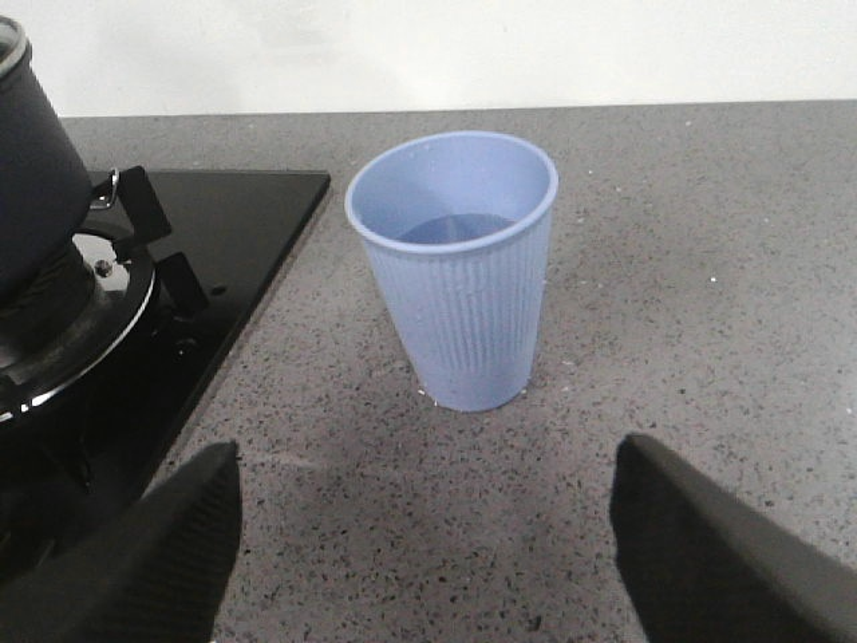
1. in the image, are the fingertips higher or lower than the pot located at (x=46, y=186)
The fingertips are lower in the image.
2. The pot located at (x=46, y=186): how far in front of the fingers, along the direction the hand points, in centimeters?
22.6 centimeters ahead.
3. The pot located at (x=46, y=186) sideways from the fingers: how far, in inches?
Should be 7.3 inches to the left.
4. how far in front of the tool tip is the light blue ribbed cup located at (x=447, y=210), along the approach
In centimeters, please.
17.9 centimeters ahead.
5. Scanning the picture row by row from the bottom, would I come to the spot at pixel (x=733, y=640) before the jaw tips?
Yes.
